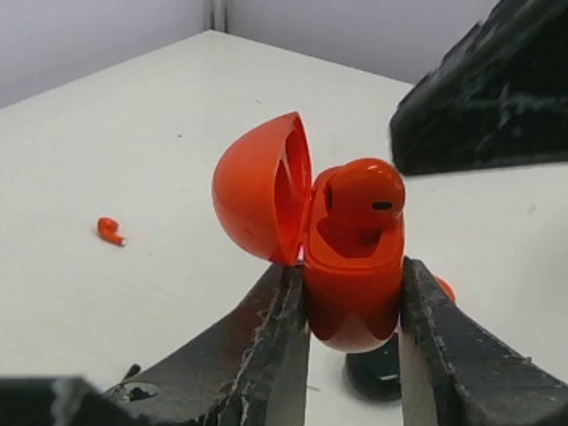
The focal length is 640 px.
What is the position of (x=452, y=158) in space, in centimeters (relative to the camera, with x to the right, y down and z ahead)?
(2.8, -0.9, 10.2)

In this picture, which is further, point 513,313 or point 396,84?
point 396,84

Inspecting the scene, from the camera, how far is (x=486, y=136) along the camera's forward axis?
99mm

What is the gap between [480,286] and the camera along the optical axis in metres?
0.469

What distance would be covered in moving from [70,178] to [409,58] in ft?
1.509

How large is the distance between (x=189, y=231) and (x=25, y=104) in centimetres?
30.3

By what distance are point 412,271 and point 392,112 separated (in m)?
0.615

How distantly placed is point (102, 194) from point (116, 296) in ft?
0.449

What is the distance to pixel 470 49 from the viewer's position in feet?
0.308

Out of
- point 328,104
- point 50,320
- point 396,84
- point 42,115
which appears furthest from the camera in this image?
point 396,84

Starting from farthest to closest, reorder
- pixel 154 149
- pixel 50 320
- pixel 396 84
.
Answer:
pixel 396 84 > pixel 154 149 > pixel 50 320

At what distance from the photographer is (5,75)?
28.19 inches

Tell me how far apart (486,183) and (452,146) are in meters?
0.524

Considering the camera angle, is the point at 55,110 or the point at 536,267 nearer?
the point at 536,267

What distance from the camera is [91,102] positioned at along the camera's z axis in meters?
0.717

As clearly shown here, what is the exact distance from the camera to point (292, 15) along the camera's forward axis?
893 mm

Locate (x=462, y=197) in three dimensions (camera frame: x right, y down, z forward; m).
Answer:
(0.165, -0.014, 0.573)

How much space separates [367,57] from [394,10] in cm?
7.8

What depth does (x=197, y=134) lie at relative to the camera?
2.175 ft

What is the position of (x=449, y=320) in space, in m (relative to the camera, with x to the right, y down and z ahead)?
(0.027, 0.017, 0.101)

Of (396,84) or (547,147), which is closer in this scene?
(547,147)

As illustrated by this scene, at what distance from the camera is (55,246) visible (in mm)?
504

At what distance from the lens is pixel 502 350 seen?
0.089 m
